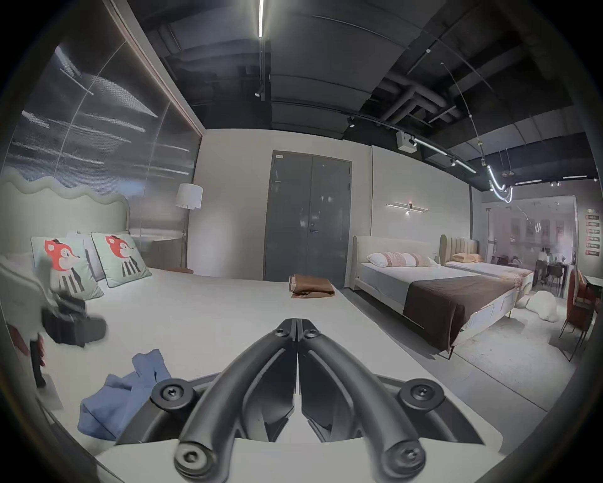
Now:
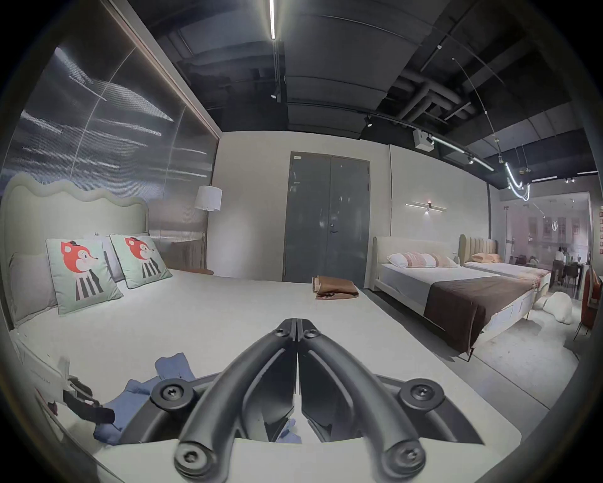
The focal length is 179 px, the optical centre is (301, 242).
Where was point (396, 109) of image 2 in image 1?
[380, 110]
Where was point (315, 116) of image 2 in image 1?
[298, 116]
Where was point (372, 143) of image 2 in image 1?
[354, 144]
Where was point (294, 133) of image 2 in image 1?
[277, 132]
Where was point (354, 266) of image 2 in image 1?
[334, 265]
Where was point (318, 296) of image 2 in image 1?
[294, 295]
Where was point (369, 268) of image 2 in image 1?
[349, 267]
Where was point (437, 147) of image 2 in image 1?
[420, 149]
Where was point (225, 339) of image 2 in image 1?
[199, 336]
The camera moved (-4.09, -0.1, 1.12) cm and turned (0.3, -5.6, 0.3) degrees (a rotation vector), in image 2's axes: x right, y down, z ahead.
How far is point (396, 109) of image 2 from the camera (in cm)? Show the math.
Same point in image 1: (380, 110)
Lens distortion: too large to triangulate
Depth ≈ 264.2 cm
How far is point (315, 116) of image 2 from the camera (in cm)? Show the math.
Same point in image 1: (298, 116)
Lens distortion: too large to triangulate
Depth ≈ 243.5 cm
